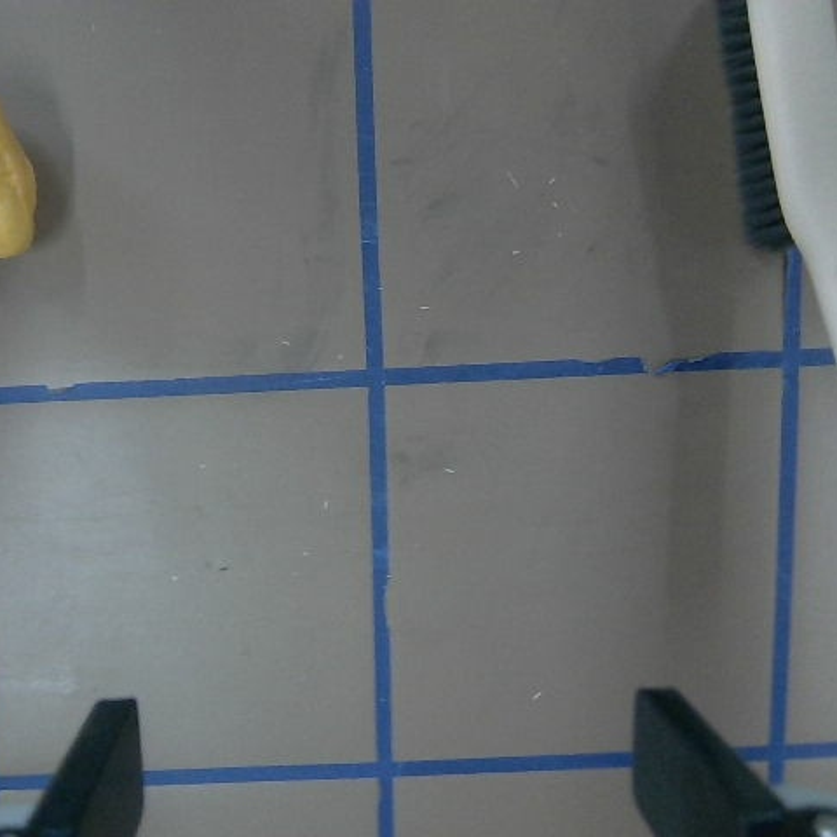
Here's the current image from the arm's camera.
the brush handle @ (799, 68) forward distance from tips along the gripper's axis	0.257 metres
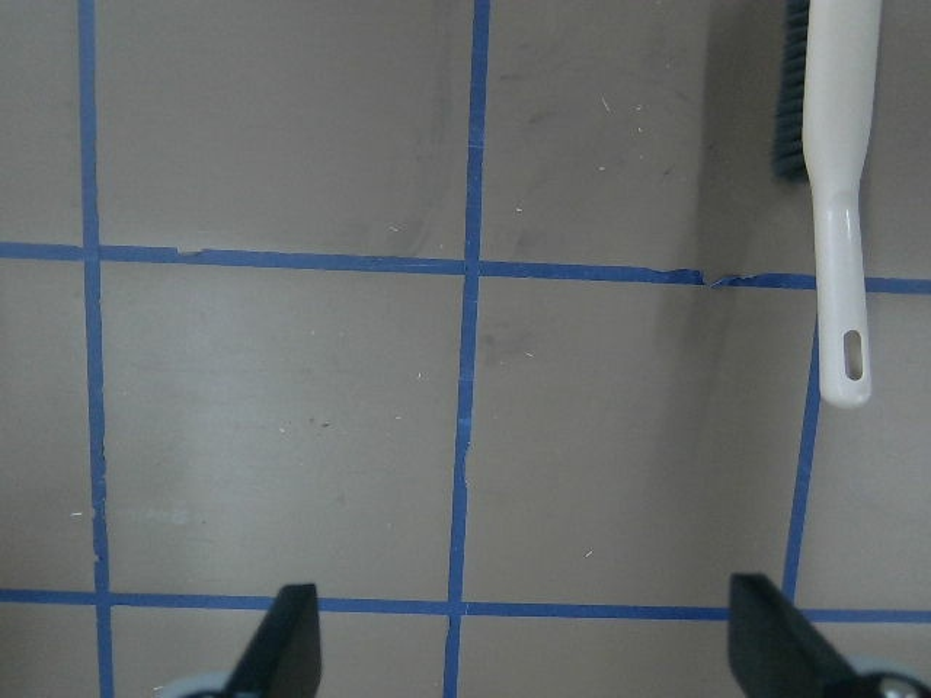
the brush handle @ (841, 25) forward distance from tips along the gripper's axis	0.240 metres
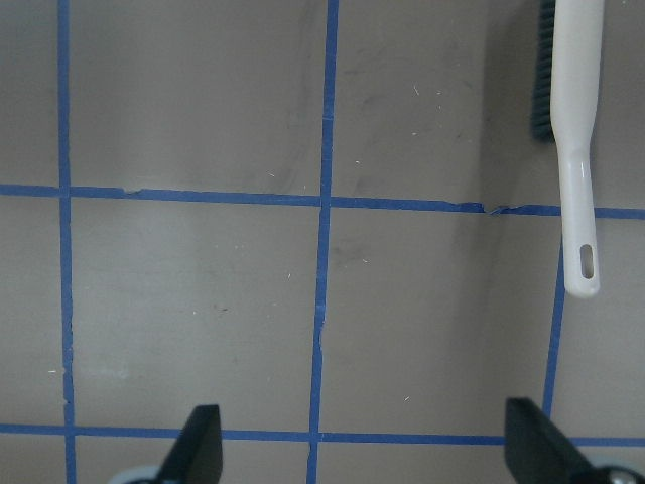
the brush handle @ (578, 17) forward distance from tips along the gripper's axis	0.247 metres
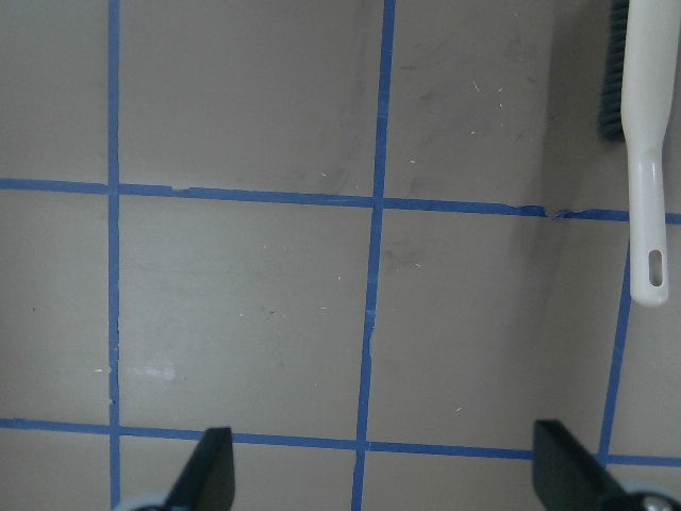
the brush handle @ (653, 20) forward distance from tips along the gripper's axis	0.242 metres
